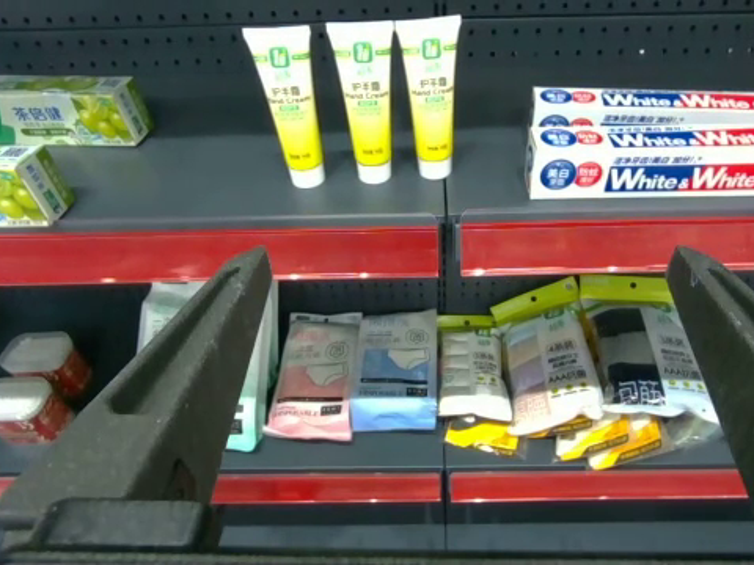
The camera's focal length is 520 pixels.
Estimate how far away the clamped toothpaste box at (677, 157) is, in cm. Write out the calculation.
Actual size: about 5.1 cm
Edge pixels: (677, 125), (678, 194)
Apparent size = sqrt((678 - 677)^2 + (194 - 125)^2) = 69 px
Depth = focal length * actual size / apparent size = 520 * 5.1 / 69 = 38.4 cm
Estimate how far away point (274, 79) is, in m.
0.365
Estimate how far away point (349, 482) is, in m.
0.695
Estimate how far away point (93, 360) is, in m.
0.830
